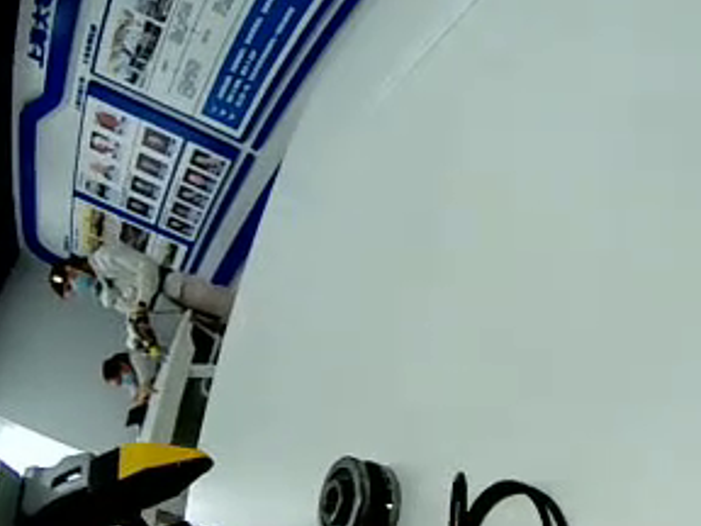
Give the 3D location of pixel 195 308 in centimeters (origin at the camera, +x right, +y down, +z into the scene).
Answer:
(-71.3, 19.2, 227.8)

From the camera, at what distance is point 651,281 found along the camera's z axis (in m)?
0.124

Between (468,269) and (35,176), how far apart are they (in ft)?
12.813

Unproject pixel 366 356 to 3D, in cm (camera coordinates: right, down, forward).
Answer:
(0.8, 5.1, 27.7)

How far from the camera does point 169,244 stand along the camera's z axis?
368.1 cm

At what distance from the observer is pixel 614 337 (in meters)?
0.129

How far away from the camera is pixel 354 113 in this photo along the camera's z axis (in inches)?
23.57

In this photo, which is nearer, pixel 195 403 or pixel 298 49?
pixel 195 403

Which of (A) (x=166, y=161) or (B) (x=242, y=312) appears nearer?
(B) (x=242, y=312)

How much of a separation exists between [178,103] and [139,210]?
40.26 inches

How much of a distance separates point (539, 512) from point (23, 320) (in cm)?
465.8

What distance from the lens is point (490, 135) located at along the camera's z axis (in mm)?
253

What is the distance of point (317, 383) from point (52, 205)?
391.3cm

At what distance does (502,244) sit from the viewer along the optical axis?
201 mm

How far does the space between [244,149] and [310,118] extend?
2.064 meters

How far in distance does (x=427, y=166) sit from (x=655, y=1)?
172mm

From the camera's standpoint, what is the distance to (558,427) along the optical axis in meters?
0.134

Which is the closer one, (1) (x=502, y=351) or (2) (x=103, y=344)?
(1) (x=502, y=351)

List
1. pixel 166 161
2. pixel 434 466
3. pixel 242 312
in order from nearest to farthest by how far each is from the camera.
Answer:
pixel 434 466 → pixel 242 312 → pixel 166 161

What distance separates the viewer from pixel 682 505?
3.45 inches

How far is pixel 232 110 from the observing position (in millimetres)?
2696

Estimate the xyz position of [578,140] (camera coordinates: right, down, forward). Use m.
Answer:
(0.087, -0.050, 0.183)

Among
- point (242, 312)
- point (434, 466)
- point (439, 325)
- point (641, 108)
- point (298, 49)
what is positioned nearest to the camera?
point (641, 108)
